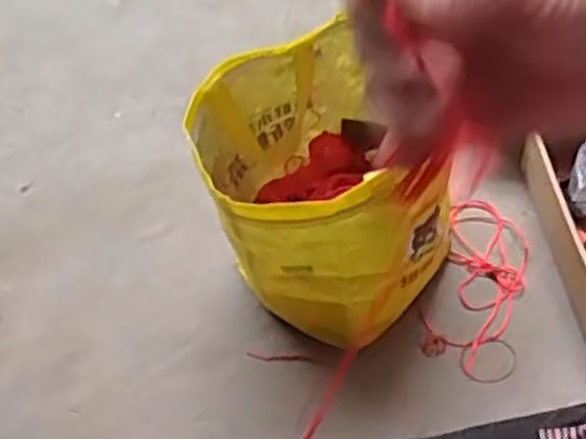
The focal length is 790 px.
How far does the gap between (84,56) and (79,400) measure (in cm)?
49.8

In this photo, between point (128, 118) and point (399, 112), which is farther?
point (128, 118)

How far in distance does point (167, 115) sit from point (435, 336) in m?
0.46

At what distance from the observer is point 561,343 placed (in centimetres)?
82.2

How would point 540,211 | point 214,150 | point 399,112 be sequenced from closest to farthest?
point 399,112, point 214,150, point 540,211

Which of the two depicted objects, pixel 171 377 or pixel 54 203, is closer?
pixel 171 377

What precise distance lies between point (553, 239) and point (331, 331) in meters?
0.26

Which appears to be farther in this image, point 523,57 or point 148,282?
point 148,282

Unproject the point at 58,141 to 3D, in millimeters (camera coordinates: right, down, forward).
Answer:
(-284, -93, 1015)

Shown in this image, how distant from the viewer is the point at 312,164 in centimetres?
91.3

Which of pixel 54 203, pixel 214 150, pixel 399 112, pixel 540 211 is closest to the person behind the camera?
pixel 399 112

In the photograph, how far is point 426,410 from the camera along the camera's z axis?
2.580 ft

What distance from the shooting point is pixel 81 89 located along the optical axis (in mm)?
1065

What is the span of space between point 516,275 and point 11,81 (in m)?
0.68

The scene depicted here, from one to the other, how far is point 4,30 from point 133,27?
0.17 metres

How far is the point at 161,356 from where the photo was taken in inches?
33.44

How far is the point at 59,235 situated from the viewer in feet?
3.08

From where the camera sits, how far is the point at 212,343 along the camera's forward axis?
0.84 metres

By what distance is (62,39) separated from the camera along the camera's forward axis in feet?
3.71

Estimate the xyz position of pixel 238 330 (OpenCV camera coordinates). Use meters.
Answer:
(-0.057, 0.118, 0.849)

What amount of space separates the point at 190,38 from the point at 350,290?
0.52 meters

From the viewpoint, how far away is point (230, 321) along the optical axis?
2.804ft

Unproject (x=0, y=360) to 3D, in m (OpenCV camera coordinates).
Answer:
(-0.311, 0.152, 0.877)
